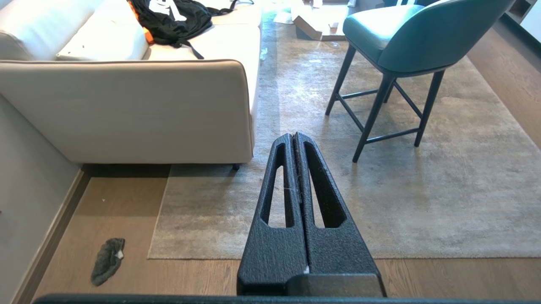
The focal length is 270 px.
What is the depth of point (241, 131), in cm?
106.7
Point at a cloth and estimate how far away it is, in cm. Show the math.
Position in the image: (107, 260)
Edge pixels: (96, 256), (120, 266)
Size in pixels = √((120 − 96)² + (266 − 256)²) = 26 px
Actual size ≈ 11.2 cm
Depth = focal length × actual size / size in pixels = 270 × 11.2 / 26 = 116.3 cm
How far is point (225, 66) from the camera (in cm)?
84.1
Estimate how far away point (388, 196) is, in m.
1.290
